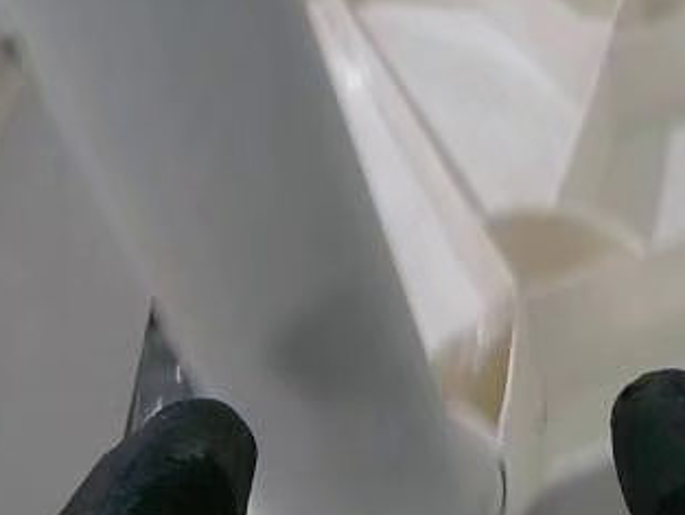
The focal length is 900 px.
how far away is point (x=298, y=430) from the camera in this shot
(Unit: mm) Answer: Looks like 127 millimeters.
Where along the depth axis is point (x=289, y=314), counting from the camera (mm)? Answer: Roughly 117 millimeters from the viewpoint.
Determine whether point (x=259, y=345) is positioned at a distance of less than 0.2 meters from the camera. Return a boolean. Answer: true
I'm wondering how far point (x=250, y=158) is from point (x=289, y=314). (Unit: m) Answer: Best guess: 0.022 meters.
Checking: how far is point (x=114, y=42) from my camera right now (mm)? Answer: I'd estimate 100 millimeters.
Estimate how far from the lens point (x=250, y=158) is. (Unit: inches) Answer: 4.3 inches, roughly.
